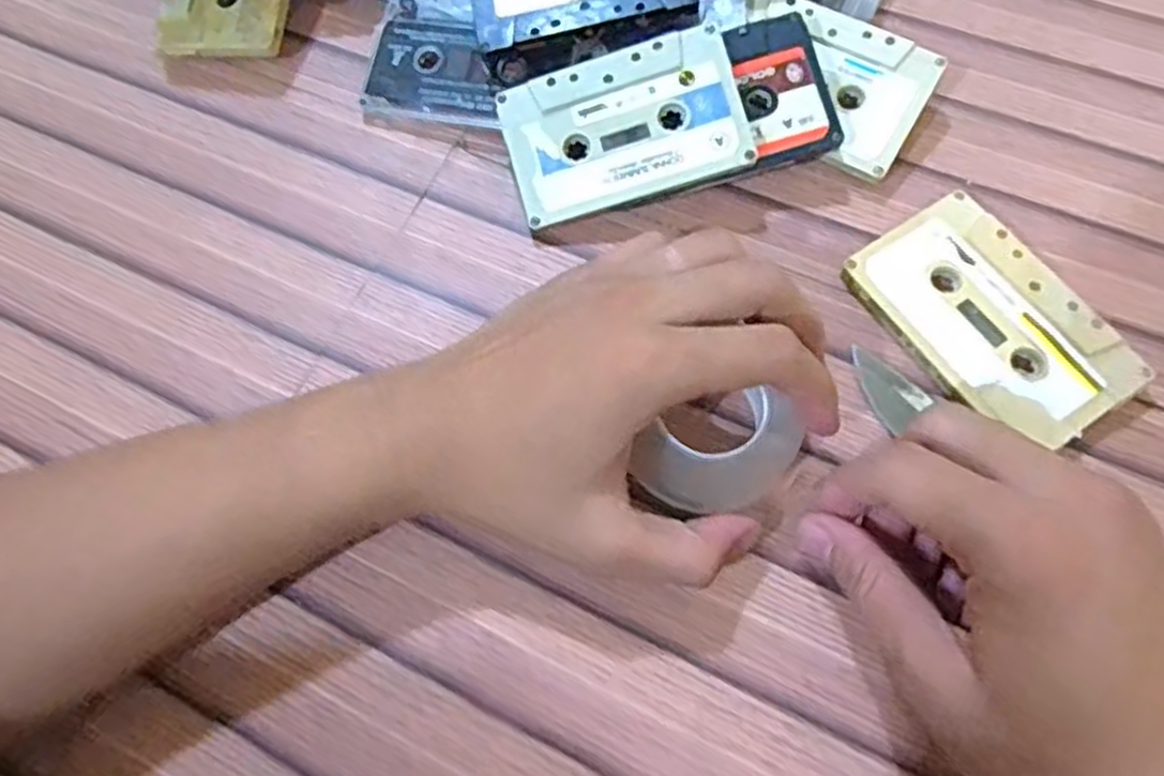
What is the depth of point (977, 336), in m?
0.322
